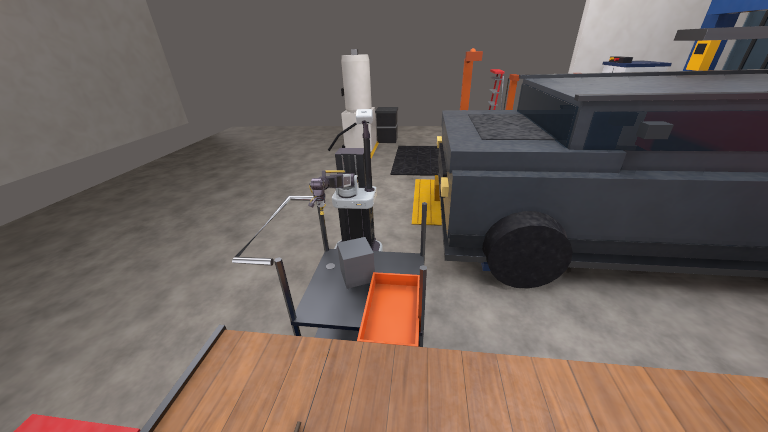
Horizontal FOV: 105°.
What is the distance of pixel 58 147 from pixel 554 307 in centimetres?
937.9

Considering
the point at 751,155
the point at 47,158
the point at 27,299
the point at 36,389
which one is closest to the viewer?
the point at 36,389

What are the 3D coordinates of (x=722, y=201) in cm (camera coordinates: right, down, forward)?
(262.2, -11.2, 232.2)

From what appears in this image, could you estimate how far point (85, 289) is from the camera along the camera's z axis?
297.2cm

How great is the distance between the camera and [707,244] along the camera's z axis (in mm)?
2502

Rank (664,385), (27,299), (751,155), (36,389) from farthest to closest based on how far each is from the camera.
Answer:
(27,299)
(751,155)
(36,389)
(664,385)

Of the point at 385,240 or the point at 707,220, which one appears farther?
the point at 385,240

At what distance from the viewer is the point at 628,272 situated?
293.7cm

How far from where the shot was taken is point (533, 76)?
3.609m

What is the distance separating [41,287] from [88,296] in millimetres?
623

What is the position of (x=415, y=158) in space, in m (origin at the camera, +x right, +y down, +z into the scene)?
(0.626, -1.143, 5.957)

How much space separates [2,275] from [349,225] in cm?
380.7

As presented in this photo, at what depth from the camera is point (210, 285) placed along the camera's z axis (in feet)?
9.727

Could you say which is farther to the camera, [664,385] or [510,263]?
[510,263]

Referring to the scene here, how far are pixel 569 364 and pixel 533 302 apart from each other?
5.123ft

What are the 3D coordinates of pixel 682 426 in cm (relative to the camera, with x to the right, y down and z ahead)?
(99.3, 70.0, 99.7)

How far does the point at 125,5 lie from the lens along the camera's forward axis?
7592 millimetres

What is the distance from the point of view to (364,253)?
173.2 cm

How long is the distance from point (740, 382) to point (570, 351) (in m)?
1.167

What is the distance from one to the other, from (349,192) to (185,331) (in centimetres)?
178.5

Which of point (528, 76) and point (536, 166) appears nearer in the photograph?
point (536, 166)

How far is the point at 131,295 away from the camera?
2.878m

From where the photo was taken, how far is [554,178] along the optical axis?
2397mm
